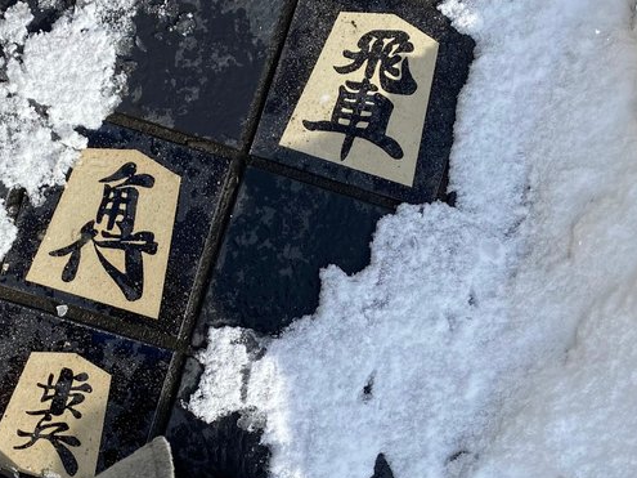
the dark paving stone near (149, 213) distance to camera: 118 centimeters
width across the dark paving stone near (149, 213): 19 centimeters
